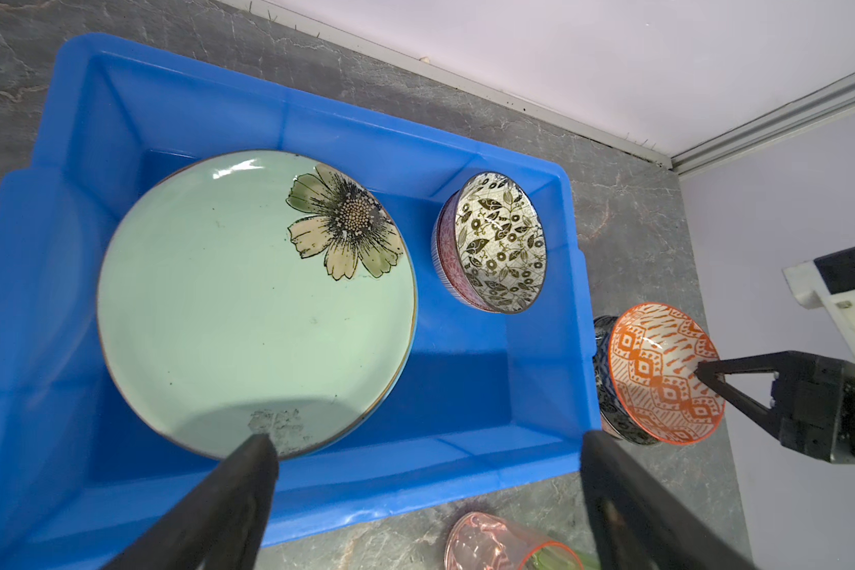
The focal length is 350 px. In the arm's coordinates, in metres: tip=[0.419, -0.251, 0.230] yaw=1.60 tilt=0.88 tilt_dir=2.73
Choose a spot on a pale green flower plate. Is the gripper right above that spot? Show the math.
Pale green flower plate: pixel (252, 301)
Spot straight below the gripper: (304, 407)
Offset right in the image: about -0.041 m
Offset up in the image: about 0.066 m
Image right, in the arm's axes = (cos(yaw), sin(yaw)) = (cos(1.60), sin(1.60)) = (-0.029, 1.000)
Image up, in the arm's axes = (-sin(yaw), cos(yaw)) = (-1.000, -0.029)
Move = offset right * image right + offset up * image up = -0.041 * (-0.029, 1.000) + 0.066 * (-1.000, -0.029) = (-0.065, -0.043) m
Target = tip + move = (0.419, -0.251) + (-0.065, -0.043) = (0.354, -0.294) m
Length of the move = sqrt((-0.065)^2 + (-0.043)^2) = 0.078 m
Lined up (within 0.02 m)? 0.078 >= 0.02, so no
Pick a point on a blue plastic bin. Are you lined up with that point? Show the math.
Blue plastic bin: pixel (82, 114)
Spot straight below the gripper: (304, 407)
Offset right in the image: about -0.133 m
Offset up in the image: about 0.140 m
Image right, in the arm's axes = (cos(yaw), sin(yaw)) = (cos(1.60), sin(1.60)) = (-0.029, 1.000)
Image up, in the arm's axes = (-sin(yaw), cos(yaw)) = (-1.000, -0.029)
Move = offset right * image right + offset up * image up = -0.133 * (-0.029, 1.000) + 0.140 * (-1.000, -0.029) = (-0.136, -0.137) m
Target = tip + move = (0.419, -0.251) + (-0.136, -0.137) = (0.283, -0.388) m
Length of the move = sqrt((-0.136)^2 + (-0.137)^2) = 0.193 m
Lined up (within 0.02 m)? 0.193 >= 0.02, so no
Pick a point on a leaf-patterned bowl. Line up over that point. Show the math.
Leaf-patterned bowl: pixel (500, 243)
Spot straight below the gripper: (304, 407)
Offset right in the image: about 0.180 m
Offset up in the image: about 0.140 m
Image right, in the arm's axes = (cos(yaw), sin(yaw)) = (cos(1.60), sin(1.60)) = (-0.029, 1.000)
Image up, in the arm's axes = (-sin(yaw), cos(yaw)) = (-1.000, -0.029)
Move = offset right * image right + offset up * image up = 0.180 * (-0.029, 1.000) + 0.140 * (-1.000, -0.029) = (-0.145, 0.176) m
Target = tip + move = (0.419, -0.251) + (-0.145, 0.176) = (0.274, -0.075) m
Length of the move = sqrt((-0.145)^2 + 0.176^2) = 0.228 m
Lined up before the move (within 0.02 m)? 0.228 >= 0.02, so no
